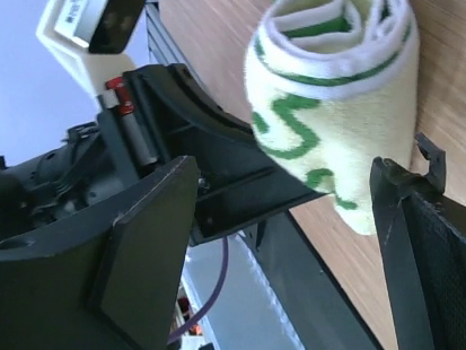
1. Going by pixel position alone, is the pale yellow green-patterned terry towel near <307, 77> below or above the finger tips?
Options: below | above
above
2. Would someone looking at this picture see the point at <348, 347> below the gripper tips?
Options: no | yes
yes
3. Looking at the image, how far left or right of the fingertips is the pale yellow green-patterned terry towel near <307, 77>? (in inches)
Right 0.3 inches.
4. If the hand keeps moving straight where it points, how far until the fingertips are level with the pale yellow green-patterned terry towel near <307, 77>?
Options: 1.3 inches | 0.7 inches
1.3 inches
